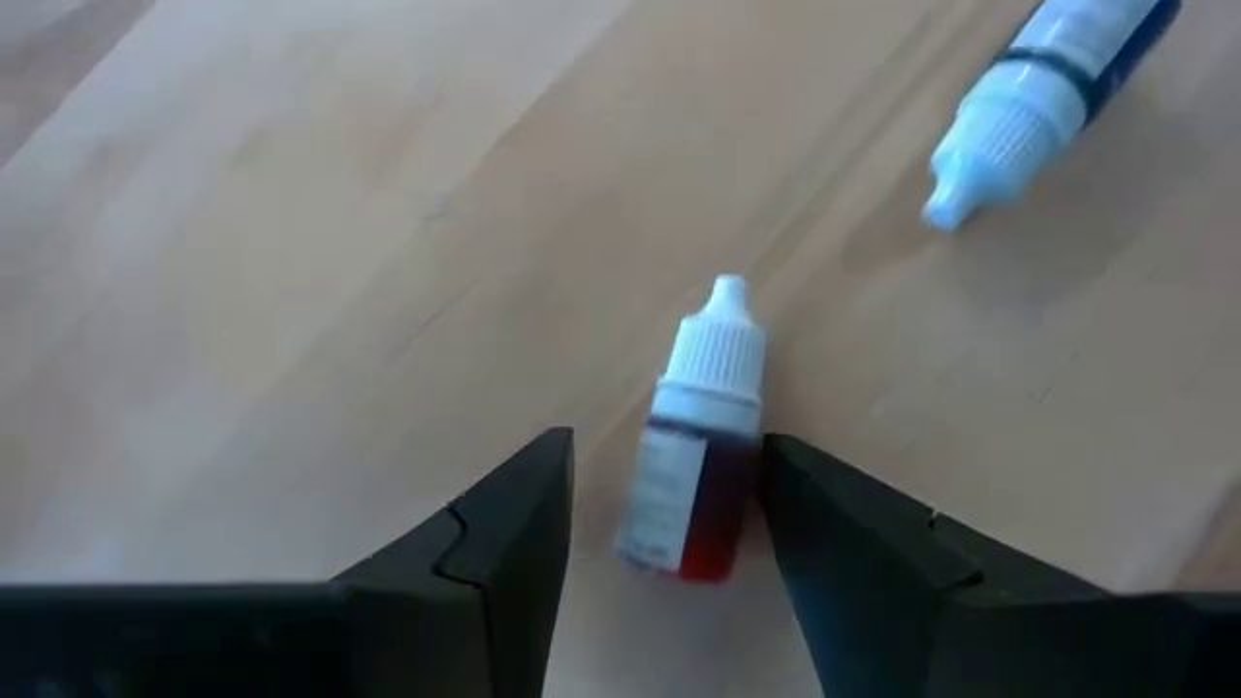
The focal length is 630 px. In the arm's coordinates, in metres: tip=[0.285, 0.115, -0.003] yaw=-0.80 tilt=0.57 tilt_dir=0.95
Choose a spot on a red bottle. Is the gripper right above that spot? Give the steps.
Red bottle: pixel (695, 466)
Going straight down, the gripper lands at: (682, 463)
Error right in the picture ≈ 0.003 m
Error up in the picture ≈ -0.001 m
Picture right, in the arm's axes = (cos(yaw), sin(yaw)) = (cos(-0.80), sin(-0.80)) = (0.697, -0.717)
Picture up, in the arm's axes = (-sin(yaw), cos(yaw)) = (0.717, 0.697)
Move = error right · picture right + error up · picture up = 0.003 · (0.697, -0.717) + (-0.001) · (0.717, 0.697) = (0.001, -0.003) m
Goal = tip + move = (0.285, 0.115) + (0.001, -0.003) = (0.286, 0.112) m
Length of the move = √(0.001² + (-0.003)²) = 0.003 m
Lined up (within 0.02 m)? 0.003 < 0.02, so yes
